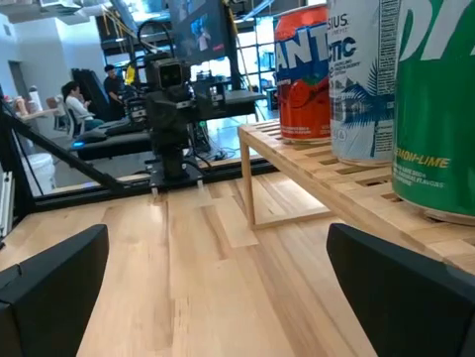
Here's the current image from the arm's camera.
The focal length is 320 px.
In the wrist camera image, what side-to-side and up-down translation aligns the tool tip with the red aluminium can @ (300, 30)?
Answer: Right by 84mm, then up by 81mm.
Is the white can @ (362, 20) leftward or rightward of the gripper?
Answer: Right.
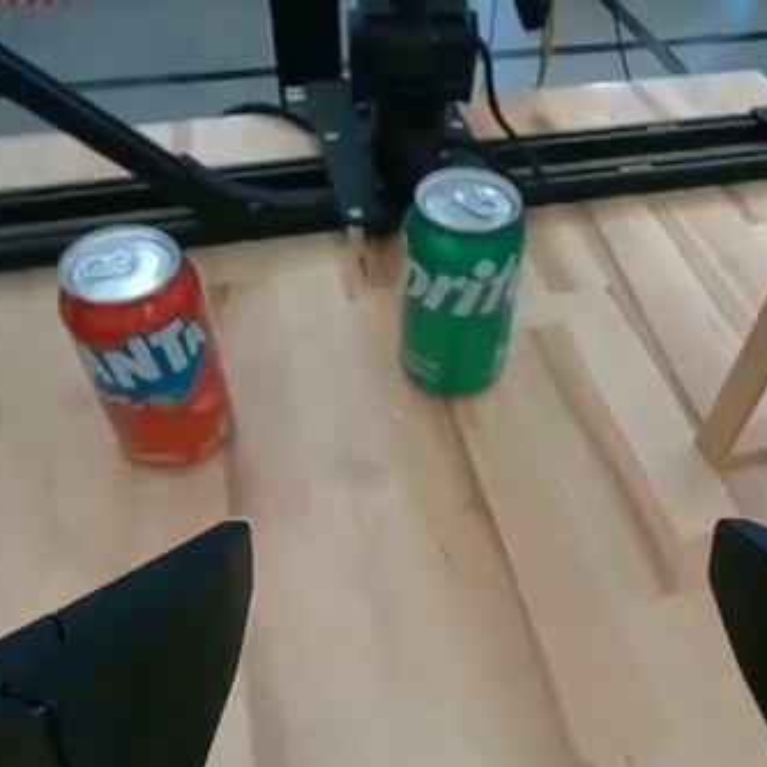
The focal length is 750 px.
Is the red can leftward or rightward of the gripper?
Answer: Left.
